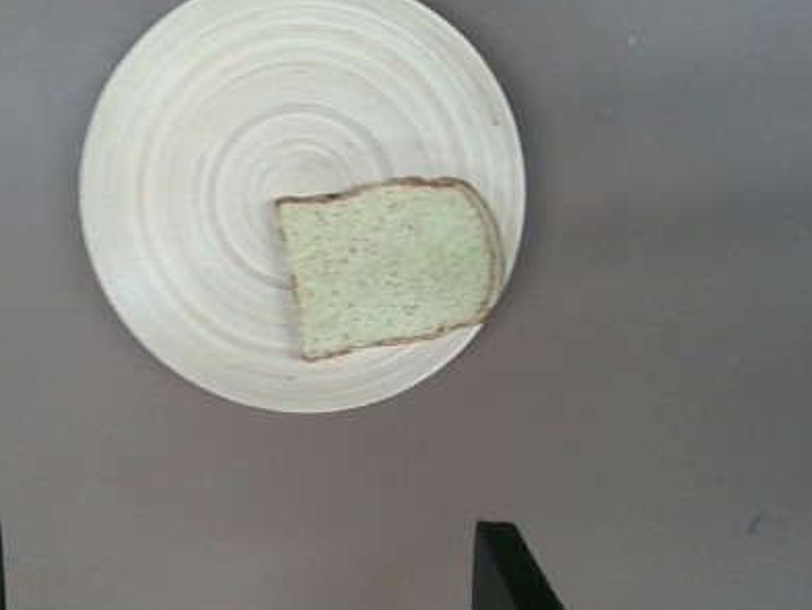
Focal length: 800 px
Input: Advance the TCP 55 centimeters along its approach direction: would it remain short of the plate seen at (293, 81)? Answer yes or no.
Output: No
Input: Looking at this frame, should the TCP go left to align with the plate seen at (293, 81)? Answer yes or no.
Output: No
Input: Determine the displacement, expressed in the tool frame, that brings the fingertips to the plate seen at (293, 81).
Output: Right 1.3 centimeters, up 15.4 centimeters and forward 39.7 centimeters
